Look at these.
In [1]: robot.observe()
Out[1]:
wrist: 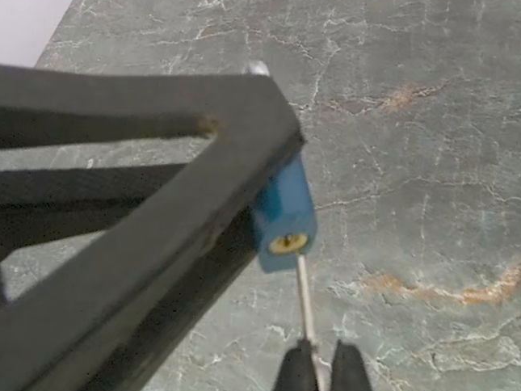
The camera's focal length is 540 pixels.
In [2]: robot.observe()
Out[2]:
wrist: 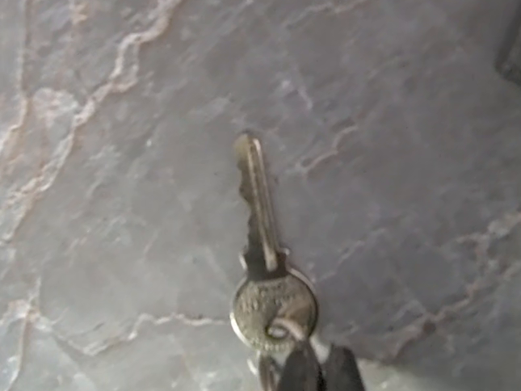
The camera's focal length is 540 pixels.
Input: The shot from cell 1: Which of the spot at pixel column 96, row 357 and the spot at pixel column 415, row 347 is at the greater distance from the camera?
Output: The spot at pixel column 415, row 347
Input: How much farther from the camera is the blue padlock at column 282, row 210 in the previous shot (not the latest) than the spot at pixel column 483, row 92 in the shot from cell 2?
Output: 2.1 cm
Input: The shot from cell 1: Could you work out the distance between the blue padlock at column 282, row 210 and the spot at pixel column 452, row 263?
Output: 19.9 cm
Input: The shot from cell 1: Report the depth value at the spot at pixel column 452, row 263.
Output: 27.7 cm
